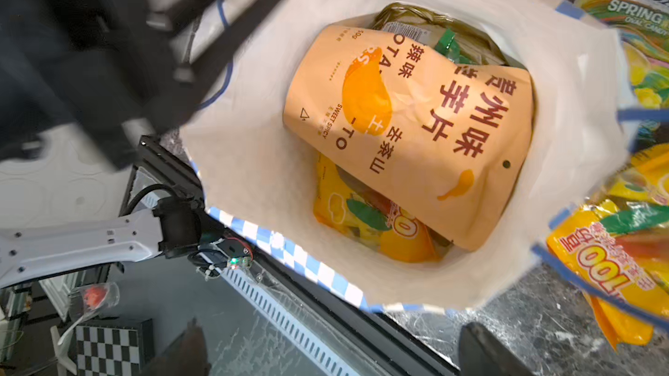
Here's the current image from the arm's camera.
1. Relative to the gripper, is the golden crinkly bag at pixel <419, 123> on the right or the left in this photo?
Right
2. If the gripper moves 10 centimetres forward, will its fingertips undershoot the golden crinkly bag at pixel <419, 123>?
Yes
